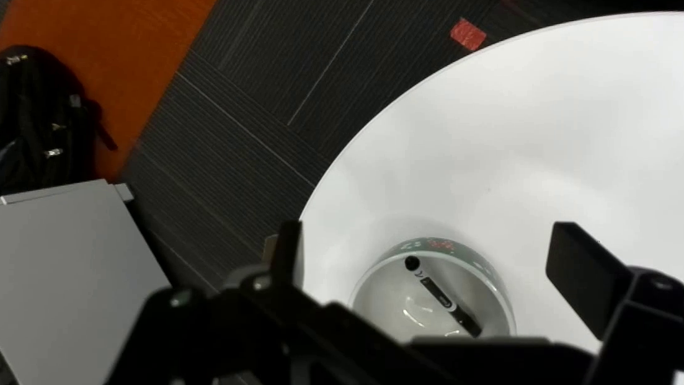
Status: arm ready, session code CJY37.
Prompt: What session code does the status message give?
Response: The session code is CJY37.

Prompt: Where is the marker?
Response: The marker is inside the white bowl.

Prompt: How far is the marker at (443, 300) from me, looking through this camera? (Unit: cm) Just the number.
Response: 34.5

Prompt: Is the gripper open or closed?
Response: The gripper is open.

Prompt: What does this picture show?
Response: A black gripper is over a round white table holding a white bowl with a marker in it, with a dark striped floor, a grey surface and a black bag off to the left.

